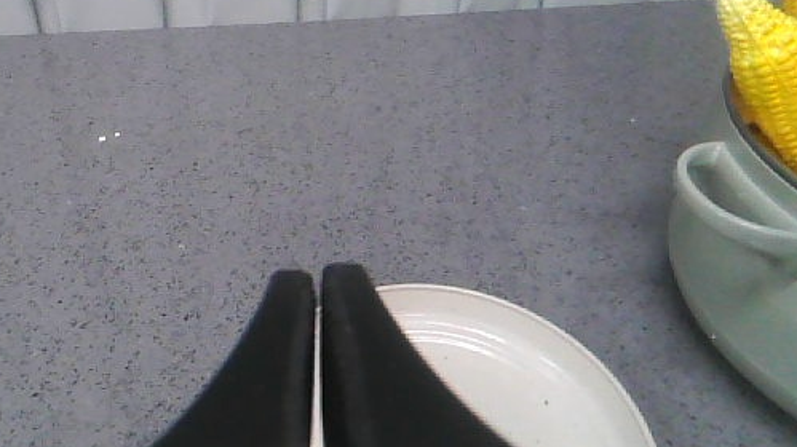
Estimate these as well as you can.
- Which direction, left or right, aligns the end effector with the pale plate at [518, 371]?
- right
- Determine if the end effector, advanced 59 cm along its pointing direction, would still be short of the corn at [788, 75].
- no
- The corn at [788, 75]: left or right of the hand?
- right
- In this wrist-cam shot, should you move up or down to point straight at the pale plate at [518, 371]?
- down
- How far to go forward till I'm level with the pale plate at [518, 371]?
- about 23.7 cm
